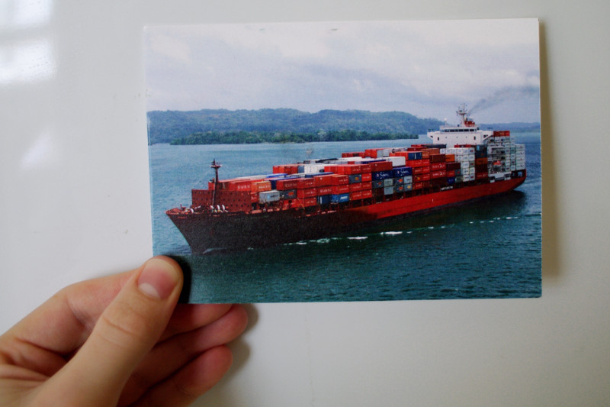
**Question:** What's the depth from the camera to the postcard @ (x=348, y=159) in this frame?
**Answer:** Its depth is about 21.3cm.

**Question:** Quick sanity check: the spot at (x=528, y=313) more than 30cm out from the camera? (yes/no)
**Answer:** no

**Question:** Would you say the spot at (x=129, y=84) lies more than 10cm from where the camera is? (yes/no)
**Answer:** yes

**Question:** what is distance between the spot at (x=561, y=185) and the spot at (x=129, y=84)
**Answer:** Roughly 17.4cm.

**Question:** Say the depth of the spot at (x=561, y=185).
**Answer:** About 22.1cm.

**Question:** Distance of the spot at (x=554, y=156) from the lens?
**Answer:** The depth is 22.1cm.

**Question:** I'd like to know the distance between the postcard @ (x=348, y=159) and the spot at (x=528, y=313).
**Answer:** Somewhere around 9.4cm.

